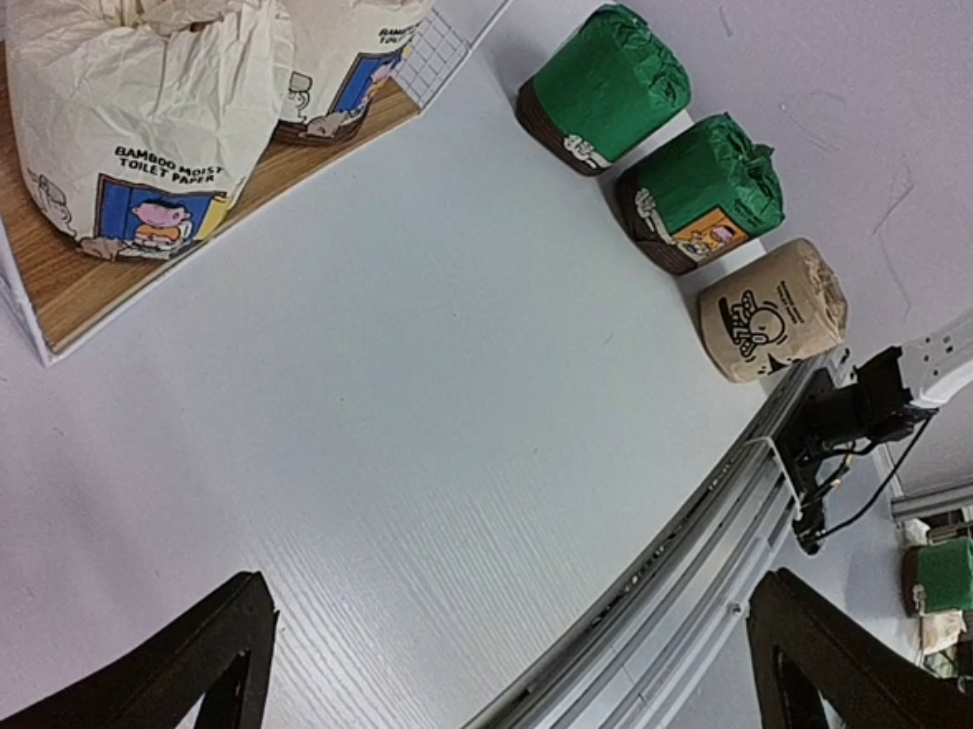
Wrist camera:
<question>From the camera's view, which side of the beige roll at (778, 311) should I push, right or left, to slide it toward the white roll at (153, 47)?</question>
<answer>right</answer>
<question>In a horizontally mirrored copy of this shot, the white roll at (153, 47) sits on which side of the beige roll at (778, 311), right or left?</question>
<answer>right</answer>
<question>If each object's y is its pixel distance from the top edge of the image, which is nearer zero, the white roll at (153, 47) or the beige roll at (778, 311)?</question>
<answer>the white roll</answer>
